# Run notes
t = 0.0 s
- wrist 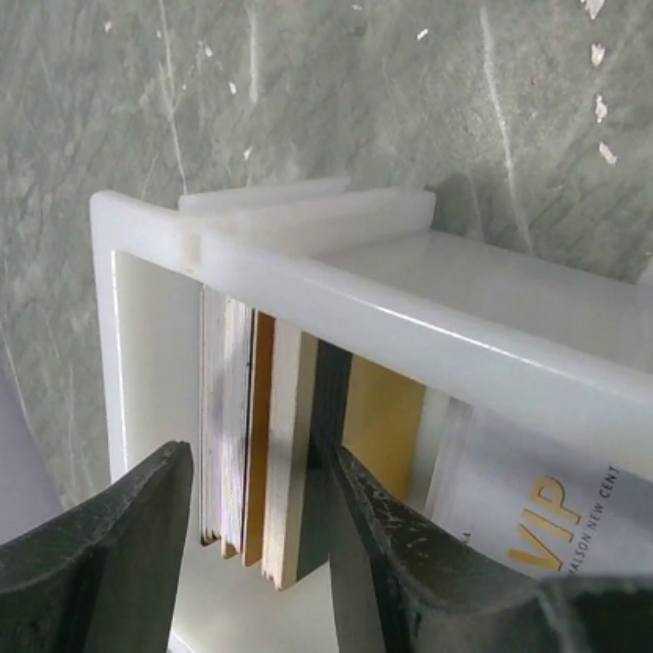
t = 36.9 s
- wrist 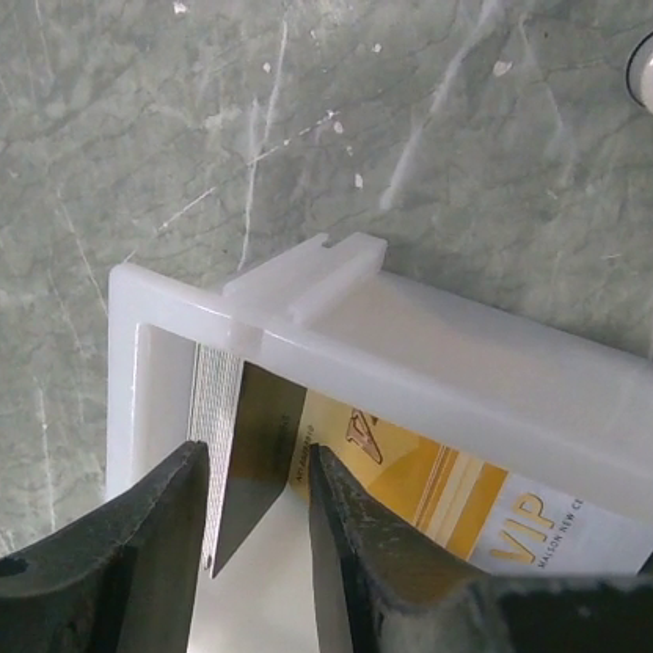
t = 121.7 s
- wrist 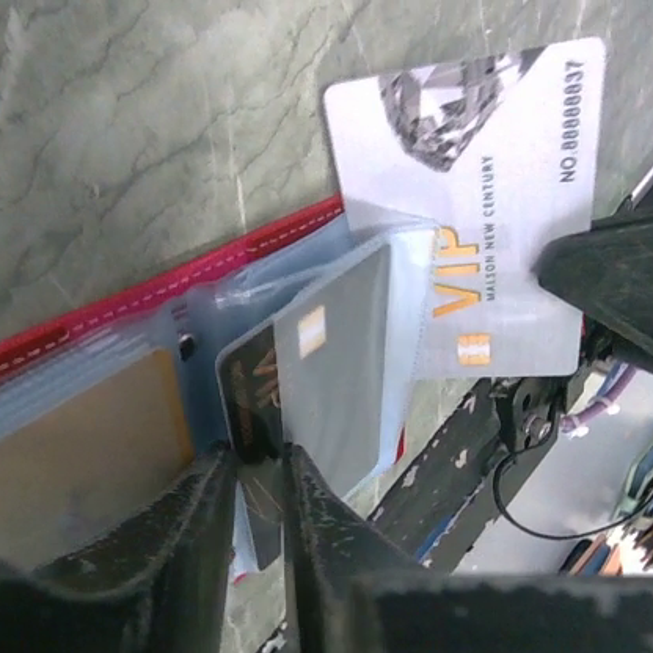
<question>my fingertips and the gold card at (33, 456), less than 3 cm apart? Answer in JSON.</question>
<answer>{"value": false}</answer>
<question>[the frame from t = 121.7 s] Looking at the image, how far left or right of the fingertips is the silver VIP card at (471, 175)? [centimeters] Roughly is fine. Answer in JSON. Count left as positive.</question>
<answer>{"left_cm": -4}</answer>
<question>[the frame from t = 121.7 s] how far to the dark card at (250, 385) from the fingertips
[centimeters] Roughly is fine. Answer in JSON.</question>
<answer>{"value_cm": 3}</answer>
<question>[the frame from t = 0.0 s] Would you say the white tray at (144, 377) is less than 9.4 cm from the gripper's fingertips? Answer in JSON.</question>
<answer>{"value": true}</answer>
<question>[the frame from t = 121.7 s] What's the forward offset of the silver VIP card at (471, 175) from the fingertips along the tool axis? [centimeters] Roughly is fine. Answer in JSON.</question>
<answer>{"value_cm": 4}</answer>
